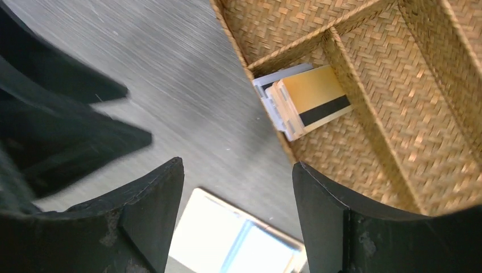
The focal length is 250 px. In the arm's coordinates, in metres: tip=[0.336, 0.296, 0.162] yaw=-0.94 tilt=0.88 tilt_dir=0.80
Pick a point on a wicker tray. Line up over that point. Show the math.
Wicker tray: at (385, 157)
Where the gripper would land: (264, 149)
Offset right in the image ≈ 0.124 m
Offset up in the image ≈ -0.005 m
Image right, in the arm's axes = (cos(yaw), sin(yaw)) = (cos(-0.94), sin(-0.94)) = (0.590, -0.808)
Image up, in the arm's axes = (-sin(yaw), cos(yaw)) = (0.808, 0.590)
Move = offset right * image right + offset up * image up = 0.124 * (0.590, -0.808) + (-0.005) * (0.808, 0.590) = (0.069, -0.103) m
Target = tip + move = (0.336, 0.296) + (0.069, -0.103) = (0.405, 0.193) m
Distance to move = sqrt(0.069^2 + (-0.103)^2) = 0.124 m
Already lined up (within 0.02 m)? 0.124 >= 0.02, so no
